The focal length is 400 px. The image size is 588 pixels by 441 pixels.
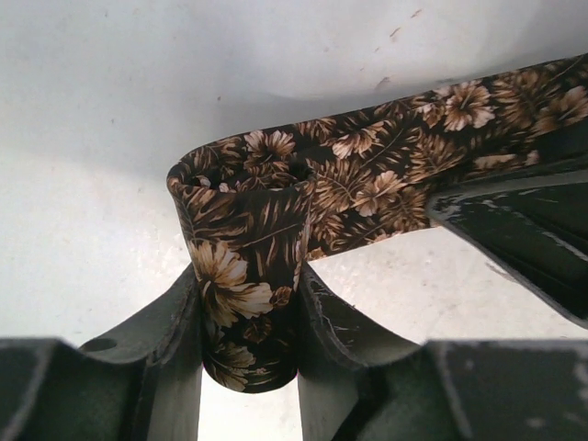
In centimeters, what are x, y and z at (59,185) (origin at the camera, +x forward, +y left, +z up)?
(15.9, 10.0, 1.5)

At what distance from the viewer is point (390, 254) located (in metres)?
0.222

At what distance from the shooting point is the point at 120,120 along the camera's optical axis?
156 millimetres

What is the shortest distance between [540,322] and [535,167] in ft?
0.489

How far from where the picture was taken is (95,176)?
6.36 inches

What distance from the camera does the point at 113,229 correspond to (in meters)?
0.173

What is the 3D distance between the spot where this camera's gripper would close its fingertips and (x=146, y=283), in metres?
0.071

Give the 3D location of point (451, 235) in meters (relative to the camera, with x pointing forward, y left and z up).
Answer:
(0.228, -0.087, -0.009)

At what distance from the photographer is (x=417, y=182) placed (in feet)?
0.626

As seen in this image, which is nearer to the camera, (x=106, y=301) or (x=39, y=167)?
(x=39, y=167)

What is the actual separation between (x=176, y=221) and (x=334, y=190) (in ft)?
0.241

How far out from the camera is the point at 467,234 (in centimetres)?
19.3

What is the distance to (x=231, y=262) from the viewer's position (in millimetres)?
103

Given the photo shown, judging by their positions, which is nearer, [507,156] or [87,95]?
[87,95]

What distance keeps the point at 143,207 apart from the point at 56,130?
0.047 meters

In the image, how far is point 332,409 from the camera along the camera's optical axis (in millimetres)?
66

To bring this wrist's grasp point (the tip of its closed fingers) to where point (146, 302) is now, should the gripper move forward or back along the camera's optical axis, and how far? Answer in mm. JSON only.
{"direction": "forward", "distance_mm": 45}

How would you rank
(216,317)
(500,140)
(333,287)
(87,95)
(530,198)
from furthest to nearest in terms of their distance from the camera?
1. (333,287)
2. (500,140)
3. (530,198)
4. (87,95)
5. (216,317)

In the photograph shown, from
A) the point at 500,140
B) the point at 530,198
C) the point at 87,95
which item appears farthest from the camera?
the point at 500,140

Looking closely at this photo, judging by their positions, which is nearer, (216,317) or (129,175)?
(216,317)

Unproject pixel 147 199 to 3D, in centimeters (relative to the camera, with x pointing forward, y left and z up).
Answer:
(17.2, 6.6, 0.9)

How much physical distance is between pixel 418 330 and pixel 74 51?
9.25 inches

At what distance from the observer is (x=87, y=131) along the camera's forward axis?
0.154 metres

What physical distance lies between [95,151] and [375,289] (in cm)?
16.2

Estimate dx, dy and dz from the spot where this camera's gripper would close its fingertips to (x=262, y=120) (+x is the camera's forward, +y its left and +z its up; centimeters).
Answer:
(2.3, -0.1, 6.2)

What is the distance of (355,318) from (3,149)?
0.494 ft

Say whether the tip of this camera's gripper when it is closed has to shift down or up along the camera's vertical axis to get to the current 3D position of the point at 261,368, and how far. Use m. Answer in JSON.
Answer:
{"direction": "down", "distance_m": 0.025}
